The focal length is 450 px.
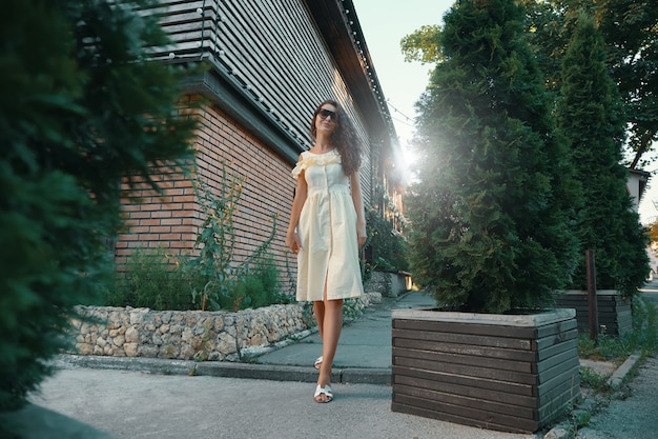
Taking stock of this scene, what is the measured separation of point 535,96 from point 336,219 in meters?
1.62

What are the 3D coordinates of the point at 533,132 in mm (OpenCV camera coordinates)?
(1391, -594, 3039)

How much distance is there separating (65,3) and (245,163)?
229 inches

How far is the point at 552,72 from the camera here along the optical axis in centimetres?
1340

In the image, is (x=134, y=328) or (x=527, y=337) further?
(x=134, y=328)

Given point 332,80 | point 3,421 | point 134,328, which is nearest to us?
point 3,421

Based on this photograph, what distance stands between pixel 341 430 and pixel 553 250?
5.84 ft

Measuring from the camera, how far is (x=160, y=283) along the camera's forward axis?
15.5ft

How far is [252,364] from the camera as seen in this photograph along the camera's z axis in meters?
3.86

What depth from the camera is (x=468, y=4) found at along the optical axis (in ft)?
10.6

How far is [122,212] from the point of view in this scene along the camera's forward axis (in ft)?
3.28

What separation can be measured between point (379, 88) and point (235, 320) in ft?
42.0

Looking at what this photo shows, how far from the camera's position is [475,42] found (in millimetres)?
3119

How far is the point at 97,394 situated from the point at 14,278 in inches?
119

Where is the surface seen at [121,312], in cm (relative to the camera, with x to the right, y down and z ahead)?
(-200, 89, 431)

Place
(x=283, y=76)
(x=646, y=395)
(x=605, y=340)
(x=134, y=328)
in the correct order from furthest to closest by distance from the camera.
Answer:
1. (x=283, y=76)
2. (x=605, y=340)
3. (x=134, y=328)
4. (x=646, y=395)

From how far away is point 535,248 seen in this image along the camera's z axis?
2713 millimetres

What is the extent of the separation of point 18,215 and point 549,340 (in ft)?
8.21

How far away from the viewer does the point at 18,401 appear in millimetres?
892

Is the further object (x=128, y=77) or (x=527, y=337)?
(x=527, y=337)

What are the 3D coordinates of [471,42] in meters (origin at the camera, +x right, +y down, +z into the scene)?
(1.00, -1.24, 3.13)

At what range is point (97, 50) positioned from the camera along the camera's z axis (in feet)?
2.95

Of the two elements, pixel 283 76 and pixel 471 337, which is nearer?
pixel 471 337
